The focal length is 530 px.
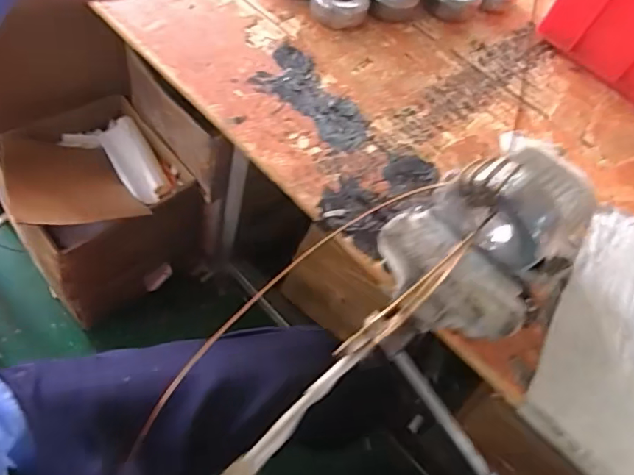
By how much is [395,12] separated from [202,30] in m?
0.260

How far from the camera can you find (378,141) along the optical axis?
603 mm

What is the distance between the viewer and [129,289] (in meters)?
1.132

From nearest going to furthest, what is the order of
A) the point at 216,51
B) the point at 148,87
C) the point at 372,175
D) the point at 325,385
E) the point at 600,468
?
the point at 325,385, the point at 600,468, the point at 372,175, the point at 216,51, the point at 148,87

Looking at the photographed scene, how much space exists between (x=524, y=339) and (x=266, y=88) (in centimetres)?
37.3

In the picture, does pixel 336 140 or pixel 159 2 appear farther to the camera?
pixel 159 2

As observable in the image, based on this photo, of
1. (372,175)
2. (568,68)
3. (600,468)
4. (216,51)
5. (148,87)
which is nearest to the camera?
(600,468)

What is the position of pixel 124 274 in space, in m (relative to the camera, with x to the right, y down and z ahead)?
(-0.395, 0.076, 1.047)

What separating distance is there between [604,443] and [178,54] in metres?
0.568

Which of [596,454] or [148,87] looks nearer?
[596,454]

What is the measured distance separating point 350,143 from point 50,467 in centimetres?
43.5

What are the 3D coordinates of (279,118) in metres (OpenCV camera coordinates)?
(-0.044, -0.134, 0.592)

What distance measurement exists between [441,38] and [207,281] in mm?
814

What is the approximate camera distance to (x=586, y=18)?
2.349 feet

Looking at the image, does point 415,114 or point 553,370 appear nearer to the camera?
point 553,370

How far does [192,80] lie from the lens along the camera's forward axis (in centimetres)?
60.2

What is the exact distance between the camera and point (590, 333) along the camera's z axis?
1.737 feet

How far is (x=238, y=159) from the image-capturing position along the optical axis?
0.959 m

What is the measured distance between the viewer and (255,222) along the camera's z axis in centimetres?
130.1

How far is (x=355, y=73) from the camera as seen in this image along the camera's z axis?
25.74 inches

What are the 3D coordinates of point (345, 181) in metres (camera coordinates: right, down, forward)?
(0.028, -0.059, 0.564)

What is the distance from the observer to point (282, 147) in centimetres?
57.2

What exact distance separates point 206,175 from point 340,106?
1.493 feet
